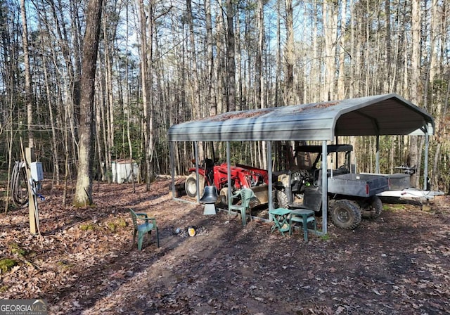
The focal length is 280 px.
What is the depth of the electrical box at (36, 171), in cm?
473.0
